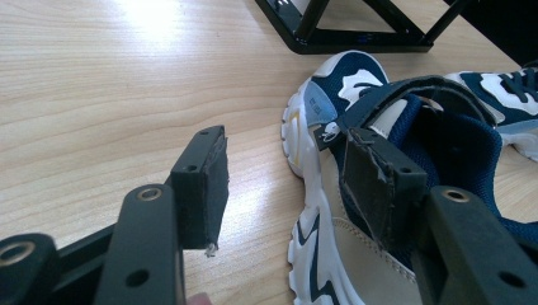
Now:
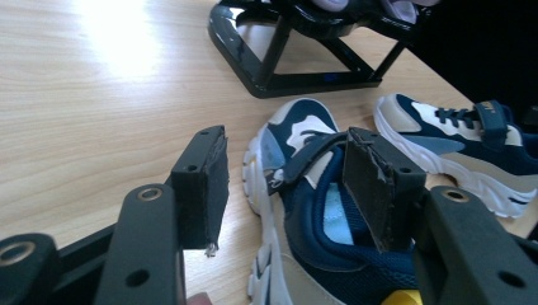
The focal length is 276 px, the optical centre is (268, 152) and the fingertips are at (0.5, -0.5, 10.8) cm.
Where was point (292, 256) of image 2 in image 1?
[349, 220]
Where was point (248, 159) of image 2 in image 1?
[287, 116]
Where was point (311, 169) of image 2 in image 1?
[378, 119]
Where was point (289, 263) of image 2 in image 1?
[345, 229]
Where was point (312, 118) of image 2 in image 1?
[364, 73]
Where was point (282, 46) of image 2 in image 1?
[326, 0]
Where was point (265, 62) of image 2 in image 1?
[307, 16]
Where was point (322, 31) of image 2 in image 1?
out of view
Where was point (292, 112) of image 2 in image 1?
[341, 64]
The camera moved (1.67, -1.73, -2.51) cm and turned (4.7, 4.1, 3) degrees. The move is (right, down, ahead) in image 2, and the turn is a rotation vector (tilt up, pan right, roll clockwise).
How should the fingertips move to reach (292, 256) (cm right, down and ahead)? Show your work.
Match in image 1: (349, 220)
Lens distortion: small
Corrected for the turn = (349, 220) rotated by (-4.7, -4.1, -3) degrees = (334, 239)
Shift in x = 334 - 292 = 42 px
Pixels from centre = 334 - 268 = 66 px
Depth = (focal length * move right - pixels from centre * move ahead) / shift = (276 * 1.67 - 66 * (-2.51)) / 42 = (460.92 - (-165.66)) / 42 = 626.58 / 42 = 14.9 cm
Right of the camera = (x - centre x) * depth / focal length = (292 - 268) * 14.9 / 276 = 1.3 cm
Down from the camera = (y - centre y) * depth / focal length = (256 - 152) * 14.9 / 276 = 5.6 cm
From the fingertips = (right, down, depth) - fingertips = (1.3, 5.6, 14.9) - (0.5, -0.5, 10.8) = (0.8, 6.1, 4.1) cm
Is that point where the fingertips would close? no
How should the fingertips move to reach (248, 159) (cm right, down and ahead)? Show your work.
Match in image 1: (287, 116)
Lens distortion: small
Corrected for the turn = (287, 116) rotated by (-4.7, -4.1, -3) degrees = (266, 138)
Shift in y = 138 - 159 = -21 px
Pixels from centre = 138 - 152 = -14 px
Depth = (focal length * move down - pixels from centre * move ahead) / shift = (276 * (-1.73) - (-14) * (-2.51)) / (-21) = (-477.48 - 35.14) / (-21) = -512.62 / (-21) = 24.4 cm
Right of the camera = (x - centre x) * depth / focal length = (248 - 268) * 24.4 / 276 = -1.8 cm
Down from the camera = (y - centre y) * depth / focal length = (159 - 152) * 24.4 / 276 = 0.6 cm
From the fingertips = (right, down, depth) - fingertips = (-1.8, 0.6, 24.4) - (0.5, -0.5, 10.8) = (-2.3, 1.1, 13.6) cm
Is that point where the fingertips would close? no
